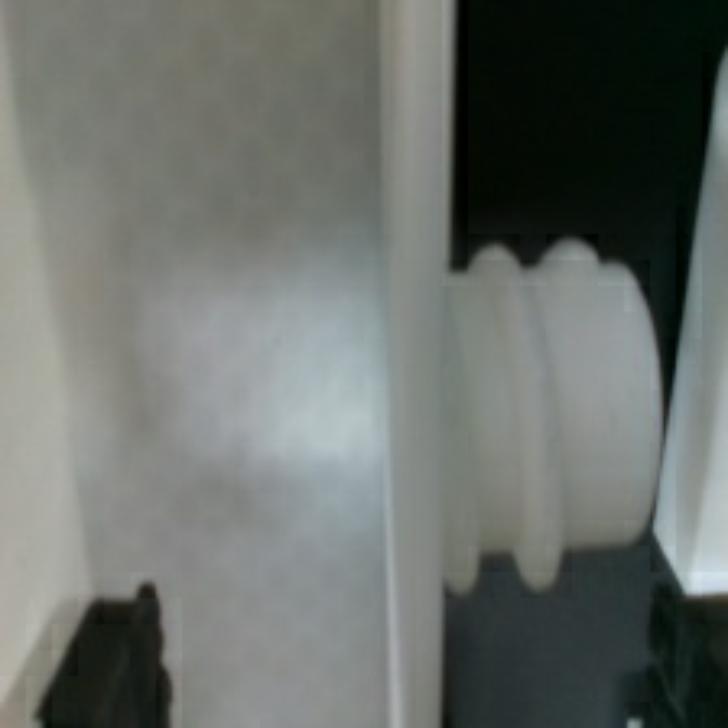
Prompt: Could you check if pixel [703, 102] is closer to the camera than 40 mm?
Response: No.

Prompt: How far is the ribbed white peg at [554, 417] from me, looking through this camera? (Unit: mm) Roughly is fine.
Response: Approximately 57 mm.

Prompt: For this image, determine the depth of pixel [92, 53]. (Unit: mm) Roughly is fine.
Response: Approximately 81 mm.

